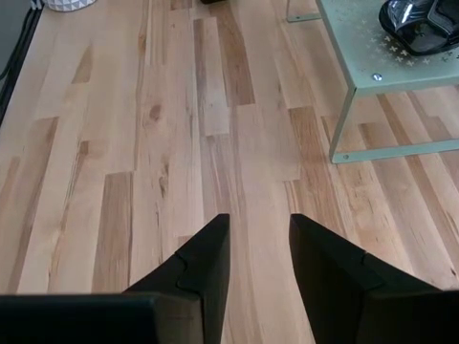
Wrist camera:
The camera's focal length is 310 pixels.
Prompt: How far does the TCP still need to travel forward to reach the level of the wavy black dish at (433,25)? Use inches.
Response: Roughly 8.8 in.

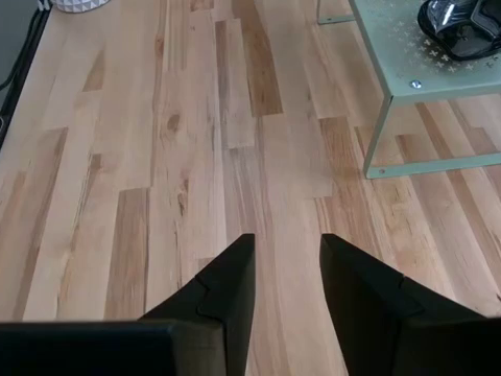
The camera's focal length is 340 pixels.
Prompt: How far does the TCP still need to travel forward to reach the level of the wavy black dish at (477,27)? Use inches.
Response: Roughly 8.8 in.

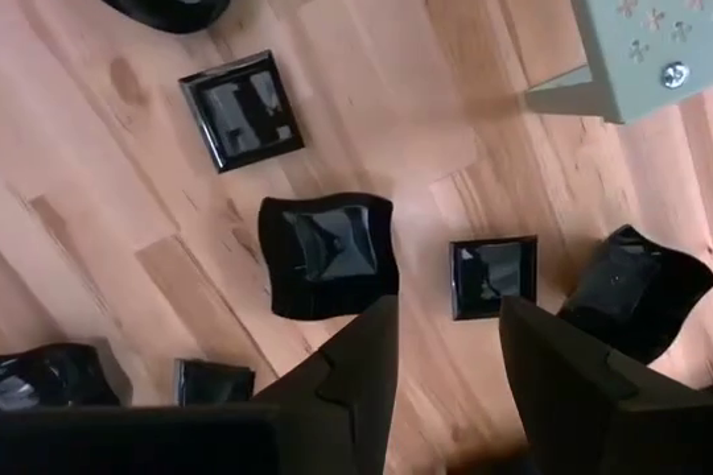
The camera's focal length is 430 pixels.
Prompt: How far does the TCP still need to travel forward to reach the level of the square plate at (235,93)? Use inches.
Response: Roughly 7.5 in.

